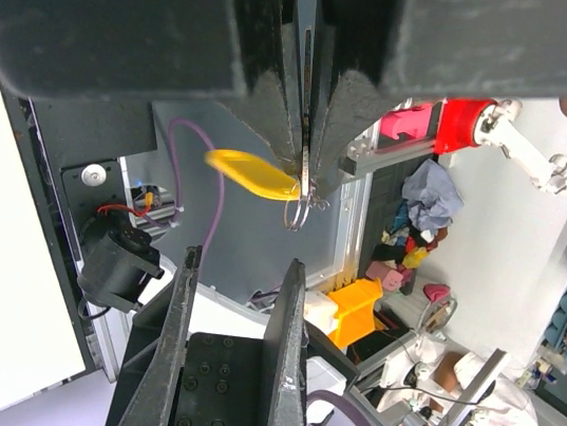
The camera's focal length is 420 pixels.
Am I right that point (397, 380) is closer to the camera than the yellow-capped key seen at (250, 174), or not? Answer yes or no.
no
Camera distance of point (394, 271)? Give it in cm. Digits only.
255.4
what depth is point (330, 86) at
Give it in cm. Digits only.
7.1
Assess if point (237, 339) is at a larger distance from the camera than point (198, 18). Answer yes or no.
yes
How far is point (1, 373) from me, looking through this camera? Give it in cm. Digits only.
58.6
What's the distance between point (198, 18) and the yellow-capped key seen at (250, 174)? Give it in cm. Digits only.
11.7
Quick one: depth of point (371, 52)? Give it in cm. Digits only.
4.1
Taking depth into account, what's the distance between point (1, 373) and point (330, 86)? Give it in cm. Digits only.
70.0
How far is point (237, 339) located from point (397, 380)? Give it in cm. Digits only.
124.8
